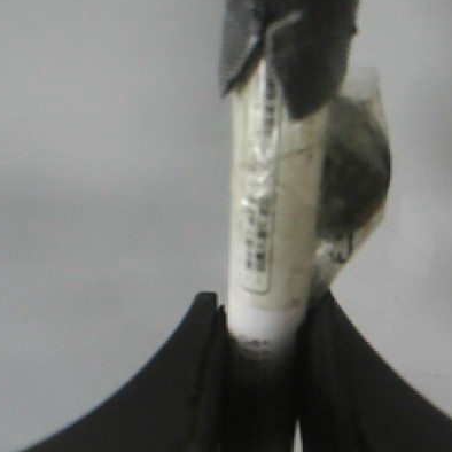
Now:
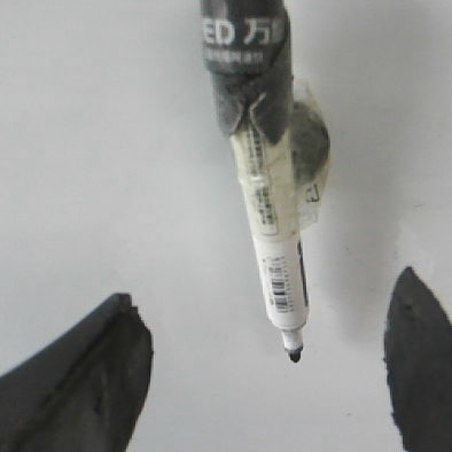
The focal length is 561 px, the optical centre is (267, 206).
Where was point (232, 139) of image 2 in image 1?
moved
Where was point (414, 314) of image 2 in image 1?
on the gripper
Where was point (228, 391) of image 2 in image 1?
hidden
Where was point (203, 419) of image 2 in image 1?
out of view
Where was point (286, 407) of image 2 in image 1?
hidden
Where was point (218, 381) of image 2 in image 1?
hidden
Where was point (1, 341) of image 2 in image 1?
out of view
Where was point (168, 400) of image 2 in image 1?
hidden
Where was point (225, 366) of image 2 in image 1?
hidden
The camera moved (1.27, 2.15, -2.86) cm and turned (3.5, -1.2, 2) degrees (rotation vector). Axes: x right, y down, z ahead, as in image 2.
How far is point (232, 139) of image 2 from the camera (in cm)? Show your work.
In image 1: it moved, so can't triangulate
Depth by eye ~ 15.1 cm
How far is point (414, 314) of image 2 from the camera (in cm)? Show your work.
In image 1: it moves with the camera, so can't triangulate
Depth by eye ~ 10.7 cm
